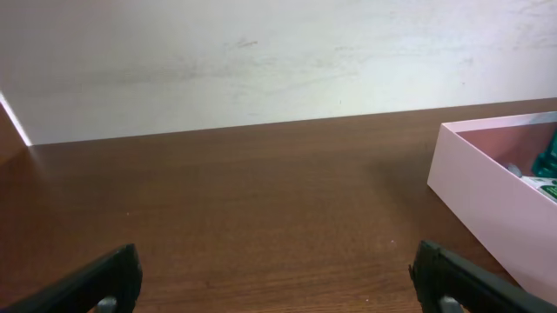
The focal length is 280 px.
**how far away is the spot at pixel 532,98 from the camera in this shot
[mm]**
621

**Depth of the spot at pixel 410,194 from the viewer? [mm]**
374

**Estimate depth: the spot at pixel 258,83. [mm]**
592

**Checking: how far is the spot at pixel 523,285 from my camera right now? [mm]**
247

**How far away does the spot at pixel 535,247 sit from the point where this was shot? [mm]**
231

**So how far away from us is the spot at pixel 117,198 in this picture? [mm]**
425

**Could you estimate how far the spot at pixel 302,164 is from the camera? [mm]**
464

